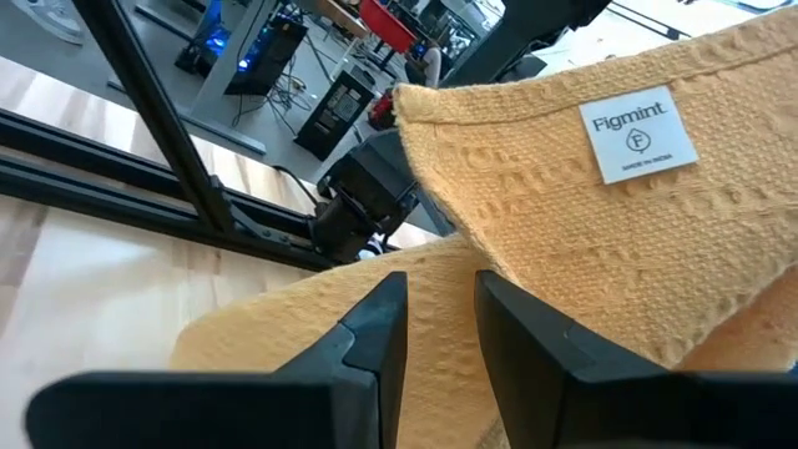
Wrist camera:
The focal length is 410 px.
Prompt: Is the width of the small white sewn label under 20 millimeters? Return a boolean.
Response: false

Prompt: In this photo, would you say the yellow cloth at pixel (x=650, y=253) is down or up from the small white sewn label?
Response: down

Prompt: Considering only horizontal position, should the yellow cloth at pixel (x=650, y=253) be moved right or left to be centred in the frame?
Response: left

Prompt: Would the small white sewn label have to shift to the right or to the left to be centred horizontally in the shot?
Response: left

